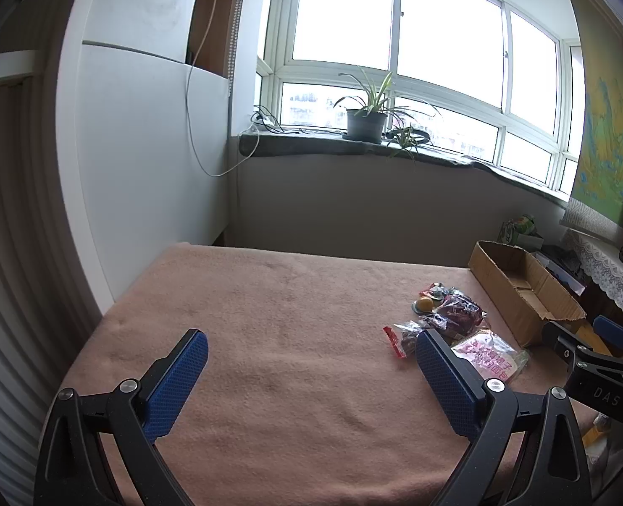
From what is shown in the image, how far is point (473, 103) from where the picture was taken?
1.27m

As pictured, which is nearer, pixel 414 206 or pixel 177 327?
pixel 177 327

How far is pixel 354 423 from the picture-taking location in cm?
20.5

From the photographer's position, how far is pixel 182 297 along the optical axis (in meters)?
0.35

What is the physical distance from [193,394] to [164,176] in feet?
1.38

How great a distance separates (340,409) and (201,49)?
95.4cm

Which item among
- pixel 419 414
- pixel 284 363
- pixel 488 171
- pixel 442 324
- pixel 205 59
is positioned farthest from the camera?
pixel 488 171

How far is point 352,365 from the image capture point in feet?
0.89

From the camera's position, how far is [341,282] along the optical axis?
0.42 m

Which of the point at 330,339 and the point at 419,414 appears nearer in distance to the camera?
the point at 419,414

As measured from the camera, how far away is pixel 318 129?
1.38 meters

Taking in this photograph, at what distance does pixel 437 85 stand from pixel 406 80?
0.698ft

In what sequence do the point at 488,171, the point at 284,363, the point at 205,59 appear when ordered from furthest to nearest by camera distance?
the point at 488,171
the point at 205,59
the point at 284,363

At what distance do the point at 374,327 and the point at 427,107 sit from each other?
1.59m

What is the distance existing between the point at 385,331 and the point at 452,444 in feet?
0.56

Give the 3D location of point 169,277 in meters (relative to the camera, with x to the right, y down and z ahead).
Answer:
(-0.238, 0.041, 0.387)

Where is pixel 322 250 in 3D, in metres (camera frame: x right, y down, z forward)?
(0.042, -0.009, 0.953)

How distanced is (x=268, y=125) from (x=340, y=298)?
91.2 centimetres

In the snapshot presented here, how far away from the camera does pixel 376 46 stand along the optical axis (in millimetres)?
1183

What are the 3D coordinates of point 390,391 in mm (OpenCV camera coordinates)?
(84, 148, 239)

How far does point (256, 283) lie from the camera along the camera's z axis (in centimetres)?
40.0

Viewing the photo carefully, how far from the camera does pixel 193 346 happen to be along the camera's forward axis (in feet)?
0.31

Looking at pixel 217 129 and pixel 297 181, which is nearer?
pixel 217 129
